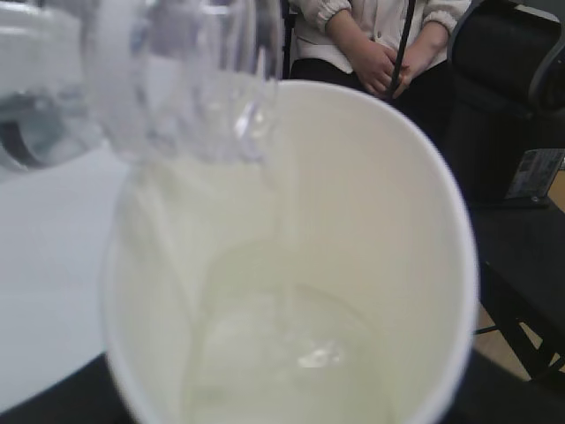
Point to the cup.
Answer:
[380,221]

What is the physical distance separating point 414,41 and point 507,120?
31.20 inches

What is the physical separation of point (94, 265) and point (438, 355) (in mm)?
338

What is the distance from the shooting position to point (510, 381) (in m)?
0.073

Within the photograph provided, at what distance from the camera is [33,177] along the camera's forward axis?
17.78 inches

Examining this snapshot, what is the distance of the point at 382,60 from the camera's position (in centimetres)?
98.3

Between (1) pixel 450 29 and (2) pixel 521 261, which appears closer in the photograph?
(2) pixel 521 261

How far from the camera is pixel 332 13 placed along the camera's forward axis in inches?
40.99

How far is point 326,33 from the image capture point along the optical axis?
1072mm

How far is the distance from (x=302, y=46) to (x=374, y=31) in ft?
0.613

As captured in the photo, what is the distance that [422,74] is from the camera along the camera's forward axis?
1.065m

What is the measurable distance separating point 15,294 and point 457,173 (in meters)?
0.362

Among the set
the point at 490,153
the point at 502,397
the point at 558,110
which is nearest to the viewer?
the point at 502,397

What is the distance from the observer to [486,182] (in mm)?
348

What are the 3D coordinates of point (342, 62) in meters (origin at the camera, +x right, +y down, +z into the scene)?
(0.145, -0.325, 1.048)

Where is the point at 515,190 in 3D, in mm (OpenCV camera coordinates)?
(186, -6, 351)

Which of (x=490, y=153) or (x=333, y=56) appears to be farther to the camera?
(x=333, y=56)

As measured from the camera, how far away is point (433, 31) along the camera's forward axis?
3.283 ft

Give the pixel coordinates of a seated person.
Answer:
[370, 44]

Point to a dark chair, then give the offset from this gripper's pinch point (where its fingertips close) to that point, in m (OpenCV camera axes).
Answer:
(522, 105), offset (0.157, -0.093, 0.171)
